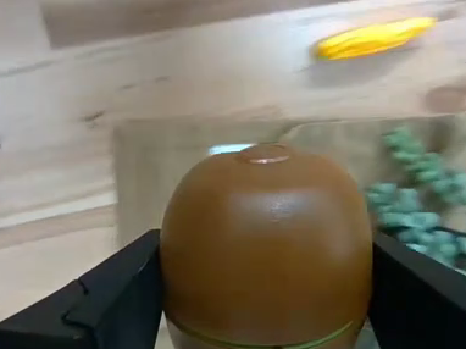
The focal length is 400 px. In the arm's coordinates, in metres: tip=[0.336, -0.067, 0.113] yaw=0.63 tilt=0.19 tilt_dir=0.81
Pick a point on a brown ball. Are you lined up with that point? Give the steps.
Brown ball: pixel (265, 262)
Going straight down, the gripper lands at: (269, 250)
Error right in the image ≈ -0.009 m
Error up in the image ≈ 0.011 m (measured parallel to the ground, though from here the point appears below the landing spot)
Image right, in the arm's axes = (cos(yaw), sin(yaw)) = (cos(0.63), sin(0.63)) = (0.808, 0.589)
Image up, in the arm's axes = (-sin(yaw), cos(yaw)) = (-0.589, 0.808)
Move = error right × image right + error up × image up = -0.009 × (0.808, 0.589) + 0.011 × (-0.589, 0.808) = (-0.014, 0.004) m
Target = tip + move = (0.336, -0.067) + (-0.014, 0.004) = (0.322, -0.063) m
Distance to move = √((-0.014)² + 0.004²) = 0.015 m
Lined up (within 0.02 m)? 0.015 < 0.02, so yes
